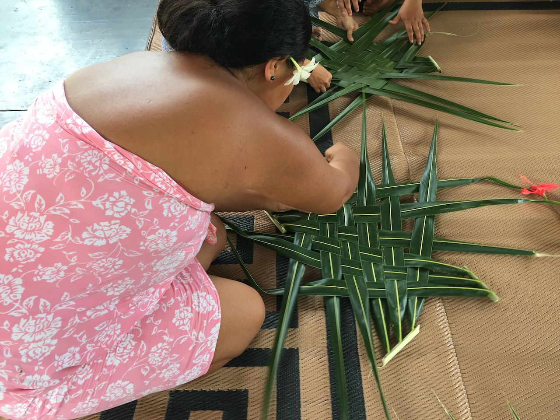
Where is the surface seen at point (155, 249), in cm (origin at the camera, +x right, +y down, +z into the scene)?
(-22, 7, 76)

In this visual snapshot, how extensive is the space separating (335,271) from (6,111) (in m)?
1.60

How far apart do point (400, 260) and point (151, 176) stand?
676mm

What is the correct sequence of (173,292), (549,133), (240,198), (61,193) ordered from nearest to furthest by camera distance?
(61,193)
(173,292)
(240,198)
(549,133)

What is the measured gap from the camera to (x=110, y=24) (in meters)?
2.10

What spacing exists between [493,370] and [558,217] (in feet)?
1.67

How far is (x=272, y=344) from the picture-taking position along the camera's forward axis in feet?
3.40

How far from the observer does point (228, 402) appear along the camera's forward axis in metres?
0.96

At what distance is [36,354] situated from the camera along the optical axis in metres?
0.73

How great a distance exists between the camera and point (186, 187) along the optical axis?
2.40ft

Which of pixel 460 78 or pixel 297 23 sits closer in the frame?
pixel 297 23

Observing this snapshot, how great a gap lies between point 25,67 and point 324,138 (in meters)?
1.48

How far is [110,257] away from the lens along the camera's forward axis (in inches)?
28.2

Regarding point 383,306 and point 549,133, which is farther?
point 549,133

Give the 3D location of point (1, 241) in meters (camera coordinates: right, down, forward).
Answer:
(-0.44, 0.05, 0.67)

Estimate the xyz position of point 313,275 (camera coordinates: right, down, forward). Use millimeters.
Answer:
(88, 175, 1136)

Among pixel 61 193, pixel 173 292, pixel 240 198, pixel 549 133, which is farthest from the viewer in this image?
pixel 549 133

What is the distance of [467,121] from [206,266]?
0.96 meters

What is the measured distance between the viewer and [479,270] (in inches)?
43.4

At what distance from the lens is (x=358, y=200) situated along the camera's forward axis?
1200 millimetres

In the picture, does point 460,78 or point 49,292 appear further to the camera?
point 460,78

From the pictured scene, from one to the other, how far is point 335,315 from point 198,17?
0.71 meters

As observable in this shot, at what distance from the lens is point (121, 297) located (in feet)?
2.61
